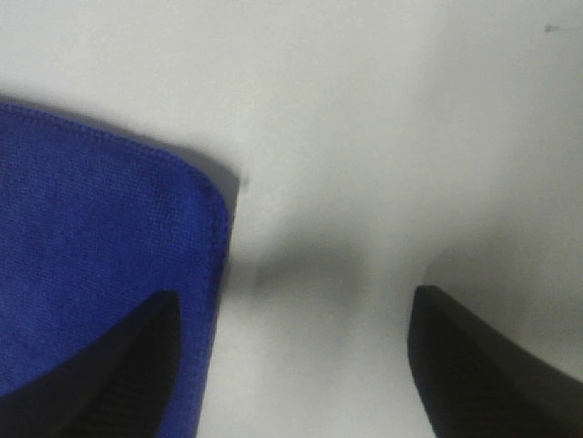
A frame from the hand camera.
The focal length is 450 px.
Judge whether point (264,245) lies more than 100 millimeters away from the camera.
=> Yes.
How much is the distance from point (108,422) to point (234,55) (mm)?
=> 96 millimeters.
Please report the distance between the lens and point (234,55). (Unit: mm)
=> 131 millimeters.
Tell me the distance from the camera to point (390,367). (Unit: mm)
=> 130 millimeters.
Is the towel seen at (92,255) at a shallower depth than point (429,174)?
=> No.
Which is nearer to the camera, would you say: point (274,298) or point (108,422)?
=> Point (108,422).
Estimate the true distance between point (18,188) and the towel seen at (92,255). (Unit: mm)
=> 34 millimeters.
